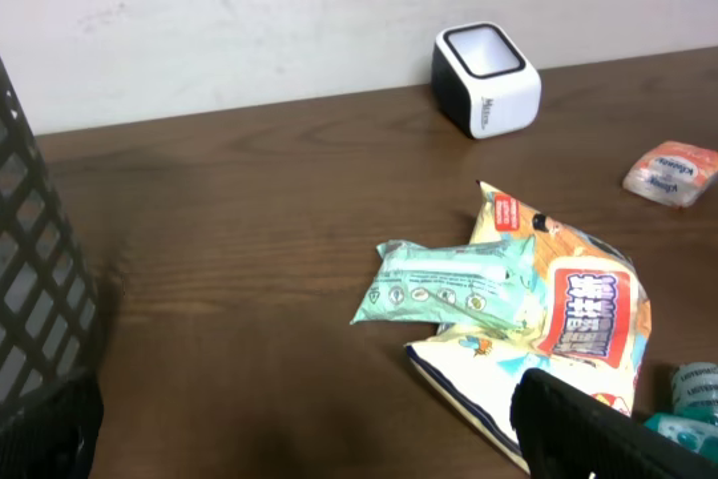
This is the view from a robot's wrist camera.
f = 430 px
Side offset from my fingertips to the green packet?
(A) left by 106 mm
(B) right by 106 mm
(B) right by 106 mm
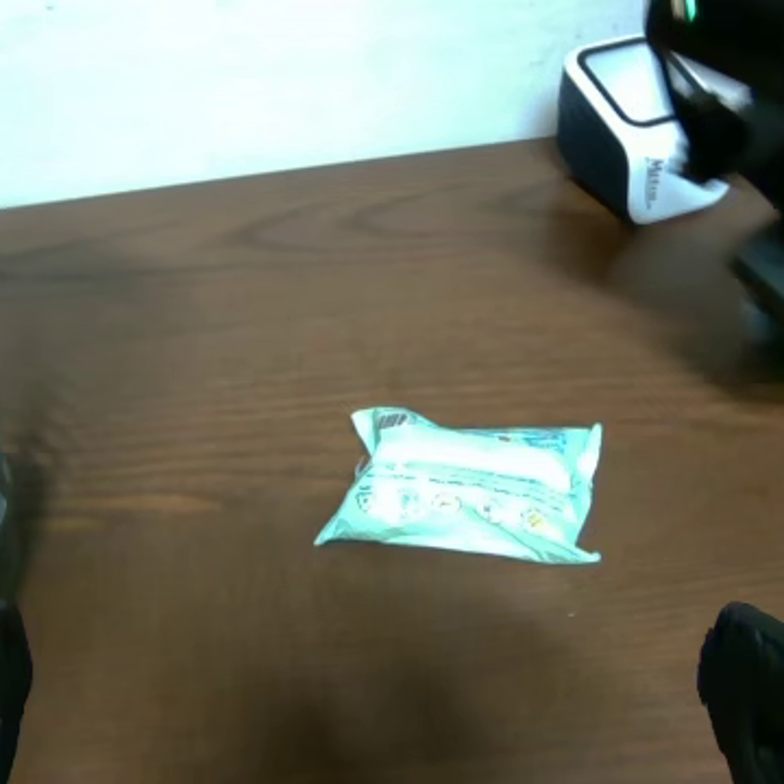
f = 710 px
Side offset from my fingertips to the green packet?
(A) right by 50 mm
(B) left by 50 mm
(A) right by 50 mm
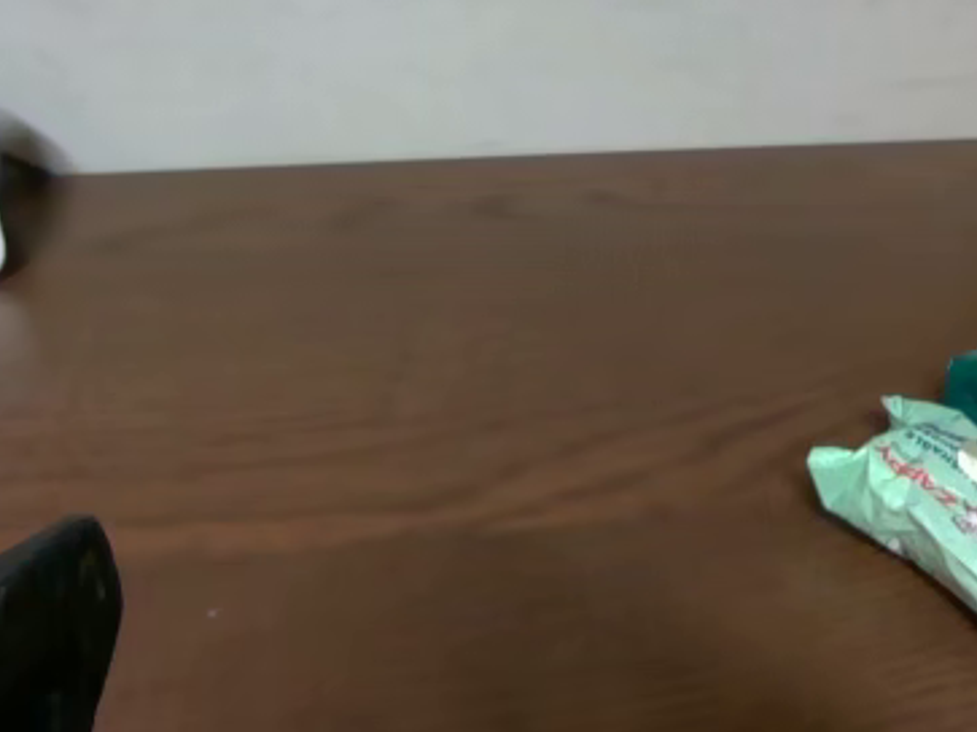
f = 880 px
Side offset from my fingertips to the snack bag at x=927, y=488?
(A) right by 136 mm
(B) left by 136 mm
(A) right by 136 mm
